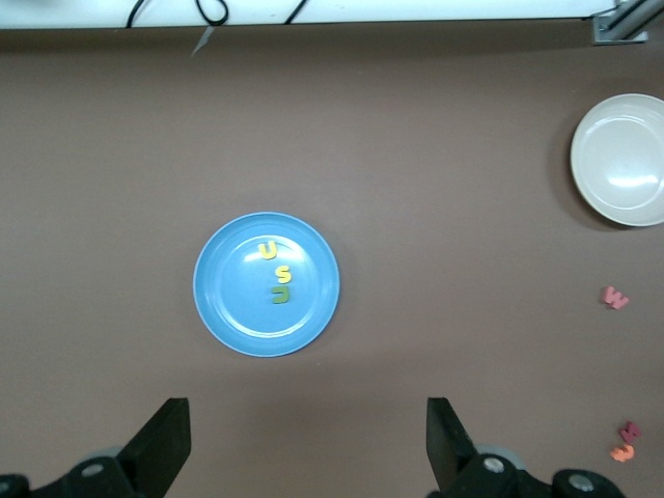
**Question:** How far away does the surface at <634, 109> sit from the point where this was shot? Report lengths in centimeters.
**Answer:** The camera is 60.3 cm from the surface at <634, 109>.

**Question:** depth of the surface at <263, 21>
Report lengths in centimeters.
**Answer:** About 60.0 cm from the camera.

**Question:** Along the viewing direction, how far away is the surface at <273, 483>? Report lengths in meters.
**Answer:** 0.560 m or so.

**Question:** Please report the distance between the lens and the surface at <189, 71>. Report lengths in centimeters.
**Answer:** The depth is 58.4 cm.

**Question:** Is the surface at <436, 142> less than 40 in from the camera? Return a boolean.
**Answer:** True

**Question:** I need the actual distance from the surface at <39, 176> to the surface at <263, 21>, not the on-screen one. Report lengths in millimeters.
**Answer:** Roughly 394 mm.

